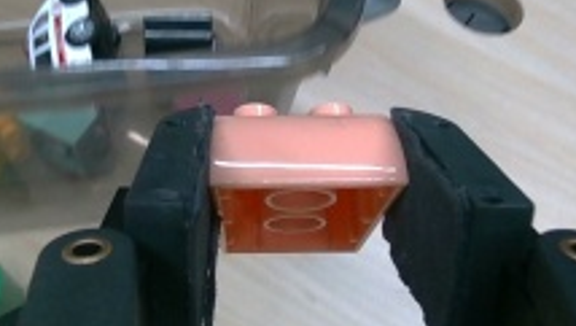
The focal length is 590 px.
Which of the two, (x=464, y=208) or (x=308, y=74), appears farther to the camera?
(x=308, y=74)

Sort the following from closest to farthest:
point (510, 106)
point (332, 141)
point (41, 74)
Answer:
point (332, 141) → point (41, 74) → point (510, 106)

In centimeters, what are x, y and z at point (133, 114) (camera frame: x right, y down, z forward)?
(-5.0, -1.6, 18.5)

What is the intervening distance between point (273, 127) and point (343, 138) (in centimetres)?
1.2

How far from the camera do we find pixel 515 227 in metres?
0.075

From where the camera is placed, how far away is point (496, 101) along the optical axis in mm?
327

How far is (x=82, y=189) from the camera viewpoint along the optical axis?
0.234m

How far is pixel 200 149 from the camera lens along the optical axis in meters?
0.088

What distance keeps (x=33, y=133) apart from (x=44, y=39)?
0.104 meters

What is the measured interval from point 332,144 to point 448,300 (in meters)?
0.030

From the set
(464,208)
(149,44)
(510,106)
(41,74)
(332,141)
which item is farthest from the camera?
(510,106)

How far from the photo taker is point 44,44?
26.8cm

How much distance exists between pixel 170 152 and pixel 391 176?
0.114 feet

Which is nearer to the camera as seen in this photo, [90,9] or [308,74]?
[308,74]

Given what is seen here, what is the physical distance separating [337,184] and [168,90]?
79 millimetres

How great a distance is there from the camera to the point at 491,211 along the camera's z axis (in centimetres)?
7.4

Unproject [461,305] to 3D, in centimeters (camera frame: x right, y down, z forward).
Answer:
(2.3, 1.8, 8.0)

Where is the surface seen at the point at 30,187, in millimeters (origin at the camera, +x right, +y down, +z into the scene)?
(-100, 9, 223)

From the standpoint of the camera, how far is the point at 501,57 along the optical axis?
1.130ft

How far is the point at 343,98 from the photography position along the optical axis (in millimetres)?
318

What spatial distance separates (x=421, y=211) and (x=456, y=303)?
0.59 inches

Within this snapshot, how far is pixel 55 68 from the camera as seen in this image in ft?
0.501

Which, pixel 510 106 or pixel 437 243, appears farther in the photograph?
pixel 510 106
